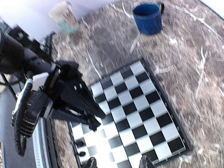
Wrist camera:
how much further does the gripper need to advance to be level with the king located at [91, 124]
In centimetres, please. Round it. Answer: About 10 cm along the axis.
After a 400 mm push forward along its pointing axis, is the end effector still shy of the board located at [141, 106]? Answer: no
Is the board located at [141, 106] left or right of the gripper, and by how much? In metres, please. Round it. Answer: About 0.06 m right, I think.
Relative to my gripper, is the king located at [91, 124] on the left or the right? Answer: left
